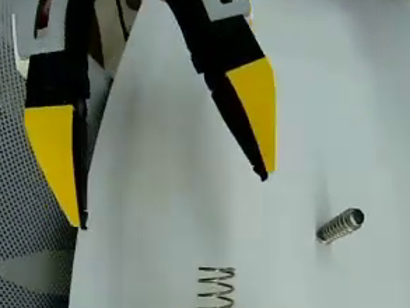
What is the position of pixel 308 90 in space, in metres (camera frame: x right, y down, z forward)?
(0.107, -0.068, 0.292)

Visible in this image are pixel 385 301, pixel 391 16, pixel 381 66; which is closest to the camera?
pixel 385 301

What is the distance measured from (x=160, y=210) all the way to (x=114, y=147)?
0.074 metres

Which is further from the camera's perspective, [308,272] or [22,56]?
[308,272]

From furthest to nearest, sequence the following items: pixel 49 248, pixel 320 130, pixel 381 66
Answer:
pixel 381 66 → pixel 320 130 → pixel 49 248

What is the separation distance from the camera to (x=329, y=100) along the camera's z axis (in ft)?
0.941

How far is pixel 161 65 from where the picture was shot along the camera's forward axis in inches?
11.99

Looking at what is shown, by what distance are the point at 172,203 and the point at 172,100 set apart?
0.103 metres

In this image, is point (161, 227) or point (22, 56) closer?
point (22, 56)

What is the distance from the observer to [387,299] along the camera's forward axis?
0.196m

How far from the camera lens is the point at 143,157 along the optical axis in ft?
0.833

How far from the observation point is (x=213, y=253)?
217mm

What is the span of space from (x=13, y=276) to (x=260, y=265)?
20.2cm

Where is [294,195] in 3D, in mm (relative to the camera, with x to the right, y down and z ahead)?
(75, 33, 239)

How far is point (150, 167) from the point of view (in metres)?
0.250

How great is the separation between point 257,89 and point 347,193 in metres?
0.171

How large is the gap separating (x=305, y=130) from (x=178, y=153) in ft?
0.393

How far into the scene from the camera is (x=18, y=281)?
0.193 metres

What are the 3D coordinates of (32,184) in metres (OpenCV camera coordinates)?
(-0.144, 0.022, 0.219)

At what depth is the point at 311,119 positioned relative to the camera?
0.901ft

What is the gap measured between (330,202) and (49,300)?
26.3 cm

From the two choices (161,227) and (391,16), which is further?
(391,16)

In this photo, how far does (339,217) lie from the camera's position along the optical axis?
0.189 meters
